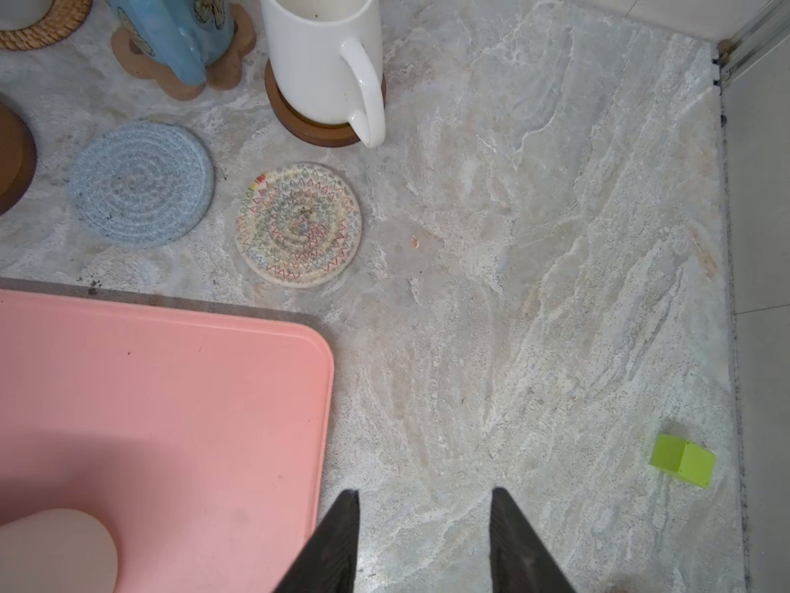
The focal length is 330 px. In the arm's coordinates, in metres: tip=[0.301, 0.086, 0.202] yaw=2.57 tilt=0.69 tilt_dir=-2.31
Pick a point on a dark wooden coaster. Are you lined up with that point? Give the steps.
Dark wooden coaster: pixel (323, 134)
Going straight down, the gripper lands at: (382, 435)
Offset right in the picture: about -0.057 m
Offset up in the picture: about 0.246 m
Picture right, in the arm's axes = (cos(yaw), sin(yaw)) = (cos(2.57), sin(2.57)) = (-0.841, 0.541)
Picture up, in the arm's axes = (-sin(yaw), cos(yaw)) = (-0.541, -0.841)
Move = offset right * picture right + offset up * picture up = -0.057 * (-0.841, 0.541) + 0.246 * (-0.541, -0.841) = (-0.085, -0.238) m
Target = tip + move = (0.301, 0.086) + (-0.085, -0.238) = (0.216, -0.152) m
Distance to move = sqrt((-0.085)^2 + (-0.238)^2) = 0.253 m
Lined up (within 0.02 m)? 0.253 >= 0.02, so no
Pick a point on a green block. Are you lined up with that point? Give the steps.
Green block: pixel (679, 455)
Going straight down, the gripper lands at: (382, 435)
Offset right in the picture: about 0.255 m
Offset up in the picture: about -0.020 m
Picture right, in the arm's axes = (cos(yaw), sin(yaw)) = (cos(2.57), sin(2.57)) = (-0.841, 0.541)
Picture up, in the arm's axes = (-sin(yaw), cos(yaw)) = (-0.541, -0.841)
Move = offset right * picture right + offset up * picture up = 0.255 * (-0.841, 0.541) + (-0.020) * (-0.541, -0.841) = (-0.204, 0.155) m
Target = tip + move = (0.301, 0.086) + (-0.204, 0.155) = (0.097, 0.241) m
Distance to move = sqrt((-0.204)^2 + 0.155^2) = 0.256 m
Lined up (within 0.02 m)? 0.256 >= 0.02, so no
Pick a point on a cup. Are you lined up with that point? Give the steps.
Cup: pixel (323, 35)
Going straight down, the gripper lands at: (382, 435)
Offset right in the picture: about -0.047 m
Offset up in the picture: about 0.255 m
Picture right, in the arm's axes = (cos(yaw), sin(yaw)) = (cos(2.57), sin(2.57)) = (-0.841, 0.541)
Picture up, in the arm's axes = (-sin(yaw), cos(yaw)) = (-0.541, -0.841)
Move = offset right * picture right + offset up * picture up = -0.047 * (-0.841, 0.541) + 0.255 * (-0.541, -0.841) = (-0.098, -0.240) m
Target = tip + move = (0.301, 0.086) + (-0.098, -0.240) = (0.203, -0.154) m
Distance to move = sqrt((-0.098)^2 + (-0.240)^2) = 0.259 m
Lined up (within 0.02 m)? 0.259 >= 0.02, so no
